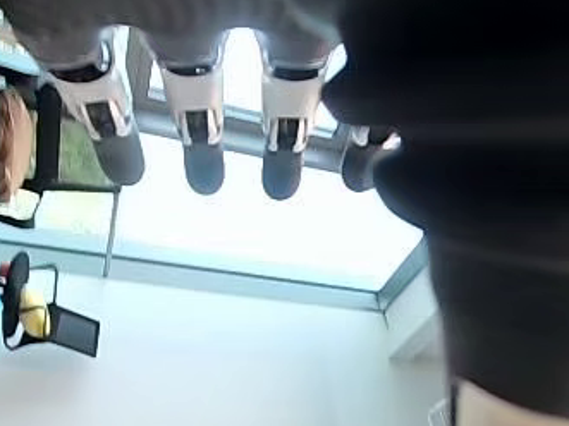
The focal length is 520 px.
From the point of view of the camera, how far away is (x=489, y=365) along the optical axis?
0.216ft

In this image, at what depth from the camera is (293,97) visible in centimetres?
14.2

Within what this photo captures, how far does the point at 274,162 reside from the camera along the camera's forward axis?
0.556ft

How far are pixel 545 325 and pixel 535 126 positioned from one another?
22 mm

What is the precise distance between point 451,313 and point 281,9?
5.4cm

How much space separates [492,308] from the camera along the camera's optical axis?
62 millimetres

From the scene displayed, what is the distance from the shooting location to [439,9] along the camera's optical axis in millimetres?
59

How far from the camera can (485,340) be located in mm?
65

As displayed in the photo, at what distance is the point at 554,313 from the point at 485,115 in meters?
0.023

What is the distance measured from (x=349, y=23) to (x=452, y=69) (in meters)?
0.016

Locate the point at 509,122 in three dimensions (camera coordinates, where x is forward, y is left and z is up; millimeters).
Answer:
(58, -24, 10)

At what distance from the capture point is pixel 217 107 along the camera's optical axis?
155mm

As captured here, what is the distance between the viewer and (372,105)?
68mm

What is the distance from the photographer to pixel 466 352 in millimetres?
69

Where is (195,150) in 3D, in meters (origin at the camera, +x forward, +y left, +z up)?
(0.171, 0.029, 0.021)

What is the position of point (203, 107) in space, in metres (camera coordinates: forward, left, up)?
(0.154, 0.023, 0.031)

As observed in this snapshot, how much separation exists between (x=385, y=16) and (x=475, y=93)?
1.4 cm
